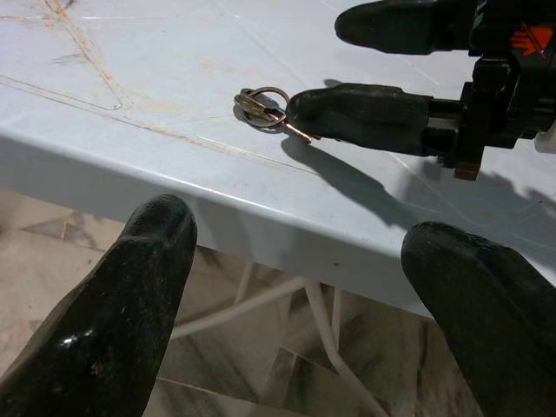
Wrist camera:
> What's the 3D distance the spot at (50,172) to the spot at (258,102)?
10.7 cm
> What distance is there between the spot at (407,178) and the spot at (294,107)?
7.4 cm
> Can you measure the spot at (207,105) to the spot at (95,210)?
7.8 cm
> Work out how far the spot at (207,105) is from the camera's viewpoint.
18.9 cm
